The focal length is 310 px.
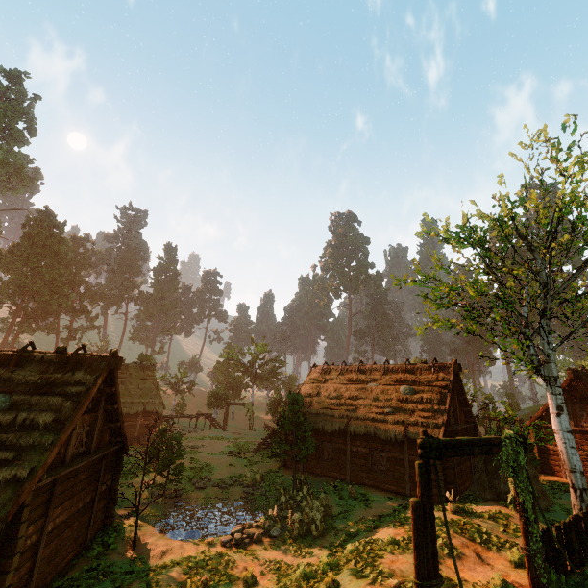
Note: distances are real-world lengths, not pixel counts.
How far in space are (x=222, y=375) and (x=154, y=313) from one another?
68.9 feet

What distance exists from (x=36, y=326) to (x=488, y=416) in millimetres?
69709

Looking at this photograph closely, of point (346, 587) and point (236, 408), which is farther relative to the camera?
point (236, 408)

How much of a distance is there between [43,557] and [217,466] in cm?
1538

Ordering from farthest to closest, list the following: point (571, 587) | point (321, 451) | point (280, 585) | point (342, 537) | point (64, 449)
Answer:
point (321, 451) → point (342, 537) → point (64, 449) → point (280, 585) → point (571, 587)

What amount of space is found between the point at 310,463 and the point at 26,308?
1867 inches

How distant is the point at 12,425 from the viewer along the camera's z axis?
34.1 ft

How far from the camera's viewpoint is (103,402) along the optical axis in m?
14.2

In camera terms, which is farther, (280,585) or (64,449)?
(64,449)

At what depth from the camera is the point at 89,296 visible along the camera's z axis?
60.5 metres

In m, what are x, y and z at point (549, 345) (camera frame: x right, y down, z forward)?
(11.46, 2.32, 13.67)

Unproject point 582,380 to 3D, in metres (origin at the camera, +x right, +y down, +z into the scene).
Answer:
(21.57, 6.51, 22.74)

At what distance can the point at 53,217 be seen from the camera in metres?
50.8

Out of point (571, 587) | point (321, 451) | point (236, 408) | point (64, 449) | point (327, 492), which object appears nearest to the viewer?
point (571, 587)

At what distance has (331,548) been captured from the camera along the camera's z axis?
13076 mm

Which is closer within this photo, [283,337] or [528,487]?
[528,487]

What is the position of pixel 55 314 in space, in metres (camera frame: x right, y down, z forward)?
(-42.17, 3.69, 54.99)

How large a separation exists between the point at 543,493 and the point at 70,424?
2140cm

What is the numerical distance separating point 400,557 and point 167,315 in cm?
7152

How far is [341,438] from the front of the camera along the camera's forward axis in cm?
2145

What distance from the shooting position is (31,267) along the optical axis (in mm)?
46424

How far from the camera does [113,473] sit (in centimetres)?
1571

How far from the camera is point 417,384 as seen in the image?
2138 cm
